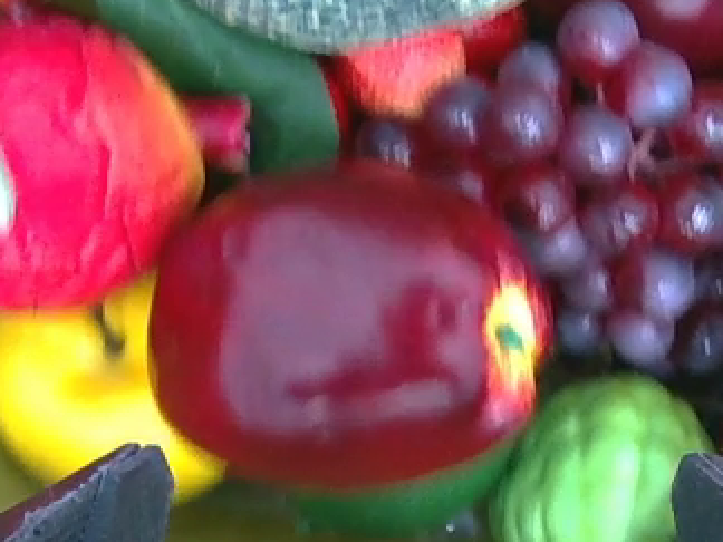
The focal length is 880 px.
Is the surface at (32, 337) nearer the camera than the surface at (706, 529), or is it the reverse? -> the surface at (706, 529)
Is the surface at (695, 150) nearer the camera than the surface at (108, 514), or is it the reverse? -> the surface at (108, 514)
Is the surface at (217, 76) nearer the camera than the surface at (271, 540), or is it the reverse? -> the surface at (217, 76)
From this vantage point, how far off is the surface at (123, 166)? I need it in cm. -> Maybe 19 centimeters.
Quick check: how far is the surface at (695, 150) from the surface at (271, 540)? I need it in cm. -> Close to 17 centimeters.
